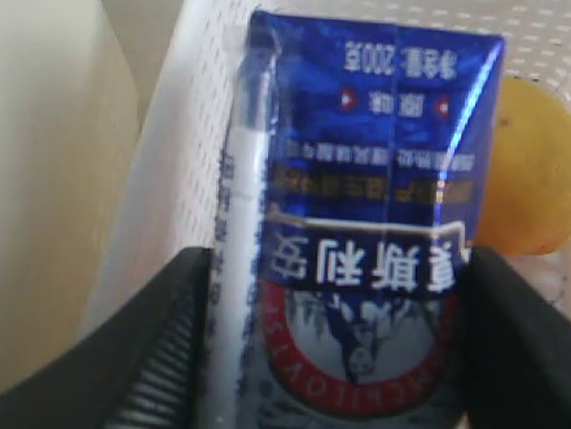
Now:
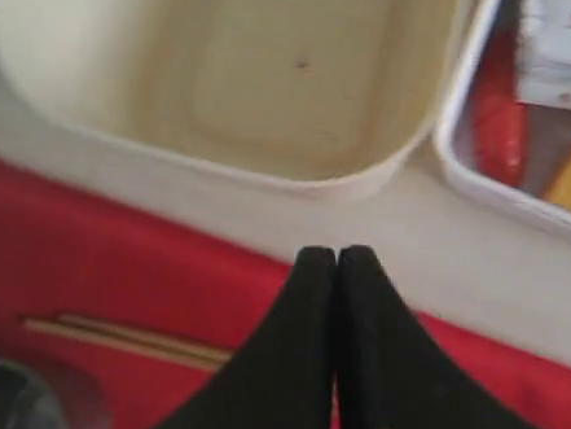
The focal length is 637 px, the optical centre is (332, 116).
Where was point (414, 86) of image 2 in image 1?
hidden
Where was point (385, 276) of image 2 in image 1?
on the gripper
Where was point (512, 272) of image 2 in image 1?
out of view
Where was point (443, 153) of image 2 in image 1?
out of view
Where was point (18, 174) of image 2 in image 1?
out of view
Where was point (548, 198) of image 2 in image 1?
out of view
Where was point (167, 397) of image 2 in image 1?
out of view
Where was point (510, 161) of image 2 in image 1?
out of view
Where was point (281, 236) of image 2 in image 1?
out of view
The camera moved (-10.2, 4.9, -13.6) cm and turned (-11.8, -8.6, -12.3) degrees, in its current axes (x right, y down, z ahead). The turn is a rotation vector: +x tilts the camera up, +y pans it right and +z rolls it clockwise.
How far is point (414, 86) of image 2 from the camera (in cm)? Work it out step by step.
Same point in image 1: hidden, so can't triangulate
Depth ~ 36.5 cm
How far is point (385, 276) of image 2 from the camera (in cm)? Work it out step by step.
Same point in image 1: it moves with the camera, so can't triangulate
Depth ~ 10.3 cm
